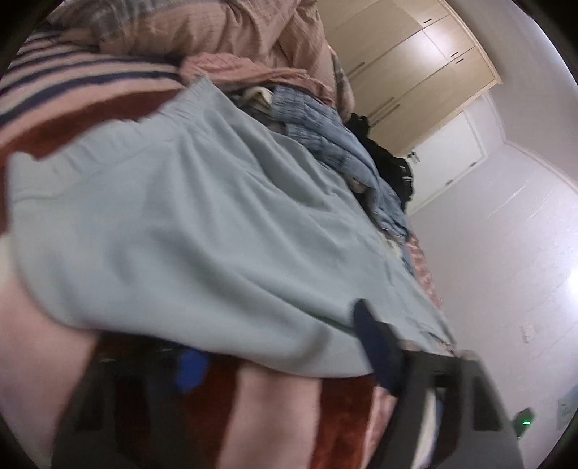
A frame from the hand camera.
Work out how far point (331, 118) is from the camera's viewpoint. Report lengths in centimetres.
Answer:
It's 32.7 centimetres away.
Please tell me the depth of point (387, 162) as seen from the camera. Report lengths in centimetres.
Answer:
About 94.7 centimetres from the camera.
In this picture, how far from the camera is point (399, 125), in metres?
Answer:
The camera is 1.653 metres from point (399, 125).
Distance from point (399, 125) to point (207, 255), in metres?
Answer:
approx 2.186 metres
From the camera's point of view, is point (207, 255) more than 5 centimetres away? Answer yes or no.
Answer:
yes
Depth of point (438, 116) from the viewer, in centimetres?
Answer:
About 149.2 centimetres from the camera.
